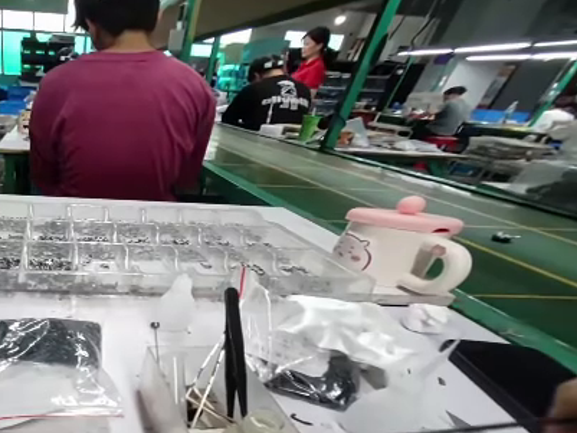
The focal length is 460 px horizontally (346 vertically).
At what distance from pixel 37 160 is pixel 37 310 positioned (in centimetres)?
87.4

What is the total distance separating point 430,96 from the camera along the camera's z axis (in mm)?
8828

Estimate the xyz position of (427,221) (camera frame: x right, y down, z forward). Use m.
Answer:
(0.129, 0.015, 0.594)

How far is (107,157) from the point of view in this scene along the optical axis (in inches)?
40.94

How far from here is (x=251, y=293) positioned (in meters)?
0.35

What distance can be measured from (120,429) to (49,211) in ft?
1.61

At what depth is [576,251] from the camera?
1.03 metres

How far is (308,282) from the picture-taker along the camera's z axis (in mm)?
518

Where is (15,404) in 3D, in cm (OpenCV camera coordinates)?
(-14.7, 13.8, 21.7)

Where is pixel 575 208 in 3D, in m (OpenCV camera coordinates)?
(0.568, 0.015, 1.406)

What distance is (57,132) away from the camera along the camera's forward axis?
1031 millimetres

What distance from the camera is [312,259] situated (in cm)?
60.6

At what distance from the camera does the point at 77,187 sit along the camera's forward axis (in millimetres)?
1061

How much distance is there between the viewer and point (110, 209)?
2.197 ft
